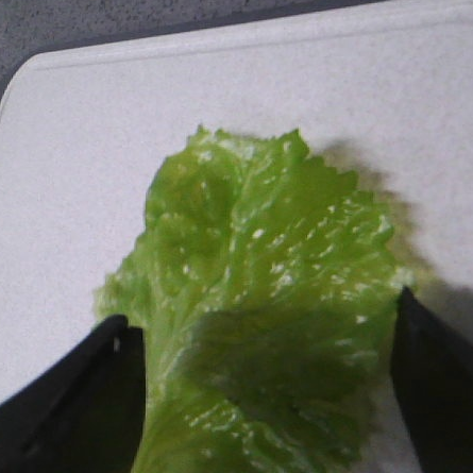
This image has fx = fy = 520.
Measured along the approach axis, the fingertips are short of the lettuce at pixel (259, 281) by 2.1 centimetres.
